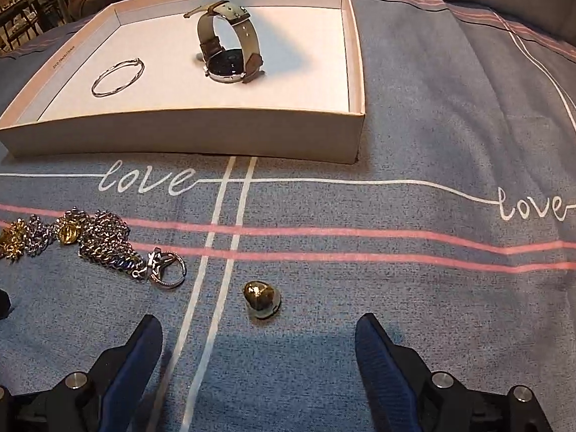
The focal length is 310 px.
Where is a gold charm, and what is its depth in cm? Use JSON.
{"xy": [262, 296], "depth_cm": 12.7}
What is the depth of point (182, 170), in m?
0.179
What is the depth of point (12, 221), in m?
0.176
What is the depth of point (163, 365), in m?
0.122
